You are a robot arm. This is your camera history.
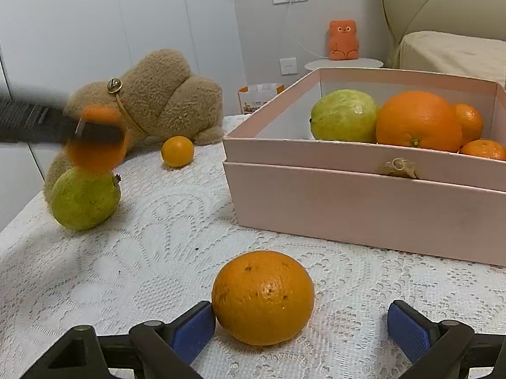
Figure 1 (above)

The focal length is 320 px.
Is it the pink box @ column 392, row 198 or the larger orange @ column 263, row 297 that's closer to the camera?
the larger orange
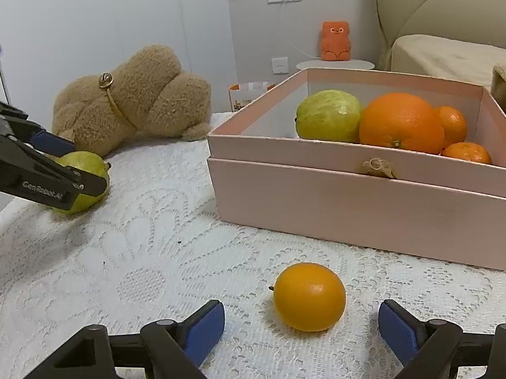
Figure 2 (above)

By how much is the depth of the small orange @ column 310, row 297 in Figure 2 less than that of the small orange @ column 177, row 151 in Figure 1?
6 inches
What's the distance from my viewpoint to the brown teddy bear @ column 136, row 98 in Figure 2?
12 inches
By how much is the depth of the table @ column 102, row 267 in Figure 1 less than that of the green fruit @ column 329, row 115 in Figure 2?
2 inches
